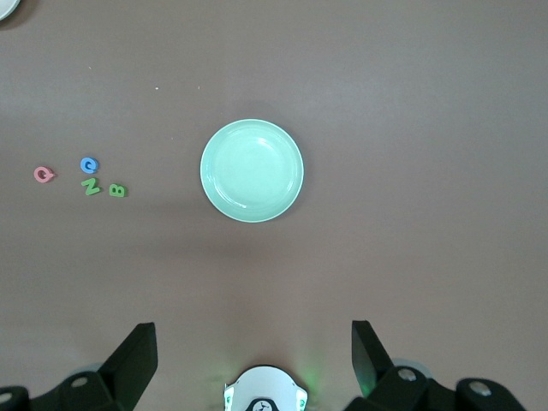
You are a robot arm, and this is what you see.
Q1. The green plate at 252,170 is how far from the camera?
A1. 65.7 centimetres.

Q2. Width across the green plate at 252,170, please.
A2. Around 19.7 centimetres across.

